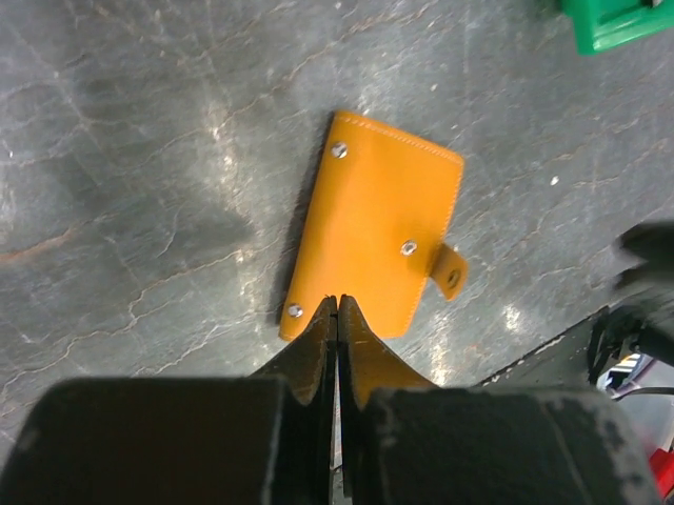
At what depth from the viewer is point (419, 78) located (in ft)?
0.64

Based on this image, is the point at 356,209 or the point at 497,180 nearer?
the point at 356,209

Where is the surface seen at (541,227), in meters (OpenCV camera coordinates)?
(0.144, -0.019, 0.297)

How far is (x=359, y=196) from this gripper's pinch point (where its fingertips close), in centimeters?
5.7

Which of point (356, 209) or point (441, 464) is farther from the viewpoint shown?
point (356, 209)

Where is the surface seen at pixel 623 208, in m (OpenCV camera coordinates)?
(0.248, -0.040, 0.360)

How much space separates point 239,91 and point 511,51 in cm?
15.6

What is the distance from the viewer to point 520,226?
0.926 feet

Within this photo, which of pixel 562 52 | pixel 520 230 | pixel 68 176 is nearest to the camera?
pixel 68 176

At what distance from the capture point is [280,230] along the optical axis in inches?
7.17

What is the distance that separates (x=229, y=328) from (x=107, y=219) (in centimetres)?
6.9

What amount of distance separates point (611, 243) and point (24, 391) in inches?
16.73

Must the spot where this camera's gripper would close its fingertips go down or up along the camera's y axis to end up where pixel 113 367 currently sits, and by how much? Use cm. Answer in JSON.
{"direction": "down", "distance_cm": 2.5}

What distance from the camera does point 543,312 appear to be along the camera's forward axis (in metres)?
0.34

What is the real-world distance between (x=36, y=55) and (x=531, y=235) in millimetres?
286

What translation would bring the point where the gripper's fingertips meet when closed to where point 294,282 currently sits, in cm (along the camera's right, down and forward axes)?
(-2.0, -0.7, 3.7)

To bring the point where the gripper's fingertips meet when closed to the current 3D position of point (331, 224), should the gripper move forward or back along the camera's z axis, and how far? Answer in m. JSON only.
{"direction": "forward", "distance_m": 0.031}

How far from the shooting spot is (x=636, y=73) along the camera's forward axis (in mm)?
300

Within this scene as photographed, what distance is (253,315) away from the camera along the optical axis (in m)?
0.19

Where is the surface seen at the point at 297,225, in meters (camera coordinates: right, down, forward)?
(-0.021, -0.013, 0.186)

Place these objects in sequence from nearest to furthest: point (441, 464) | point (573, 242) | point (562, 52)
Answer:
point (441, 464) < point (562, 52) < point (573, 242)

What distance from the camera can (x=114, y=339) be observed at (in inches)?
6.22

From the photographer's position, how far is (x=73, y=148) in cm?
13.1

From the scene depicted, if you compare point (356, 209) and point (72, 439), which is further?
point (356, 209)

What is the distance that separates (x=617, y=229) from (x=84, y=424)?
43.0cm

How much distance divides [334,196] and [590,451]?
154 mm

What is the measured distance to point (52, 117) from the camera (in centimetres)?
12.6
